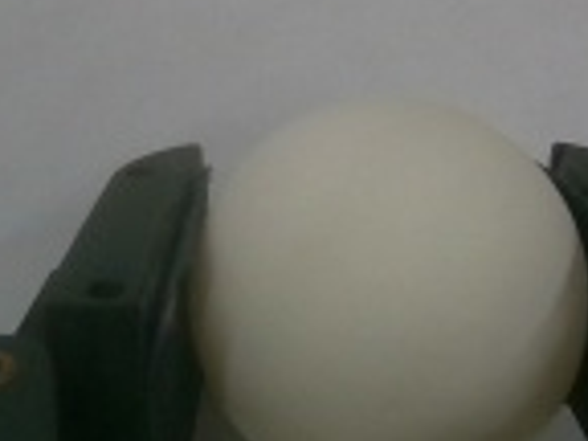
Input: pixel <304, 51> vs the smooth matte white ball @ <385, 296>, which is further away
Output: Pixel <304, 51>, it's more distant.
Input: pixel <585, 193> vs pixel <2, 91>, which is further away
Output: Pixel <2, 91>, it's more distant.
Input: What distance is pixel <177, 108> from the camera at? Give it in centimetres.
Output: It's about 12.3 centimeters away.
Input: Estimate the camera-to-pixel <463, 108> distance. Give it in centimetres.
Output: Pixel <463, 108> sits about 12.9 centimeters away.
